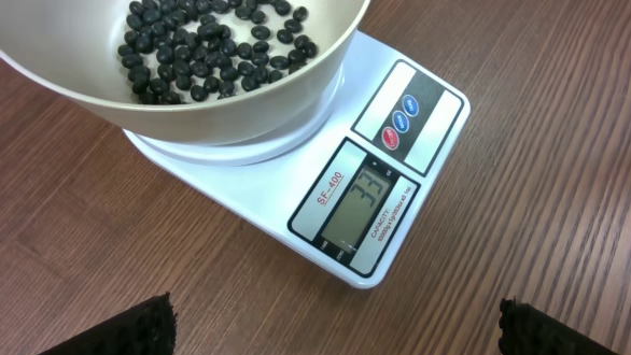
Question: does the gripper need to shift left to line up with the bowl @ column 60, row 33
Reply YES or NO.
Answer: YES.

Question: Using the camera on my hand, how far up or down is the bowl from where I point, in cm?
Answer: Up: 6.9 centimeters.

Question: Can you tell how far the display is from the camera, in cm?
Answer: Approximately 20.1 centimeters.

Question: how far ahead of the gripper tips is the bowl along its axis
Use cm.
Answer: Approximately 11.4 centimeters.

Question: Estimate the distance from the fingertips to the scale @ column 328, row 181. Use cm.
Answer: Approximately 12.0 centimeters.

